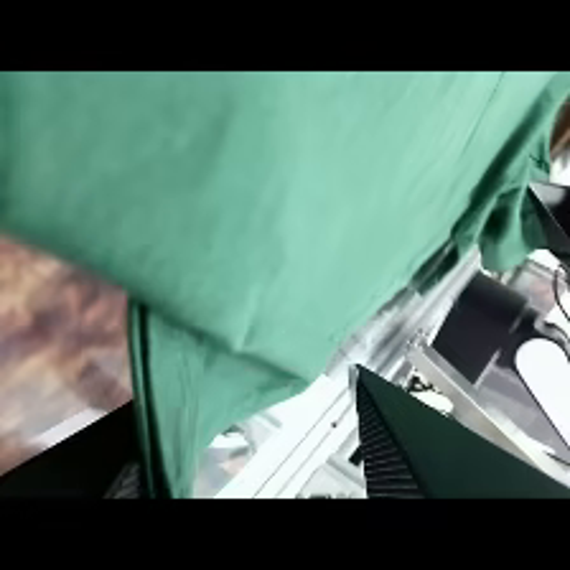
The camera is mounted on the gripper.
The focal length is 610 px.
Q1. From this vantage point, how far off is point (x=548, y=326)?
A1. roughly 67.7 centimetres

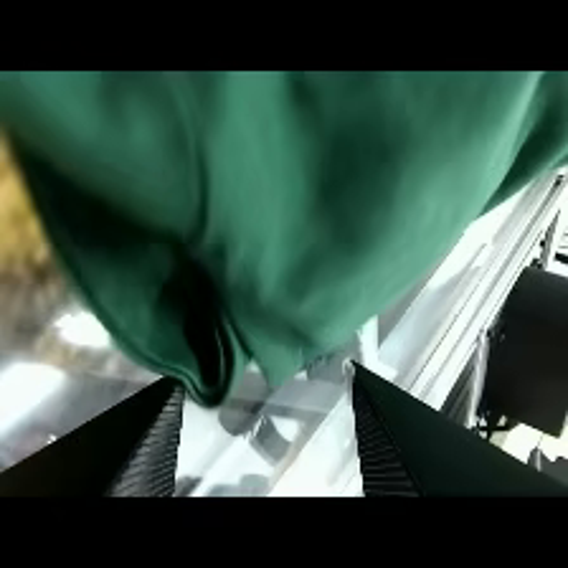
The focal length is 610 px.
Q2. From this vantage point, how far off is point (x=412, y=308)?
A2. roughly 36.6 centimetres

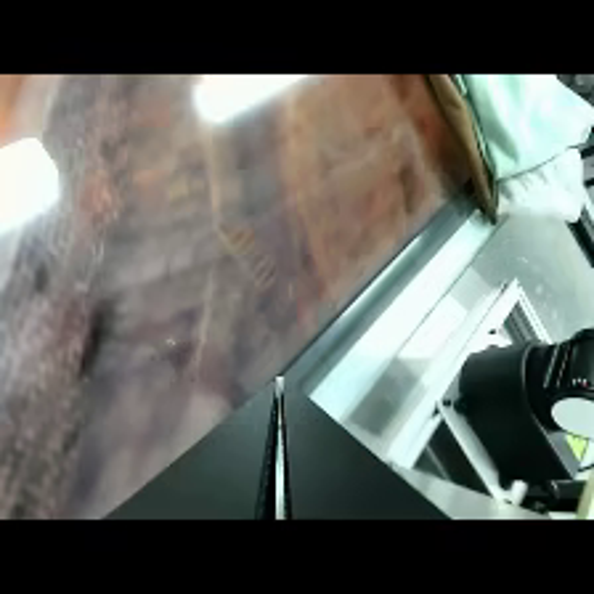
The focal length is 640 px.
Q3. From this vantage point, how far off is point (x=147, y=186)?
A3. roughly 48.3 centimetres

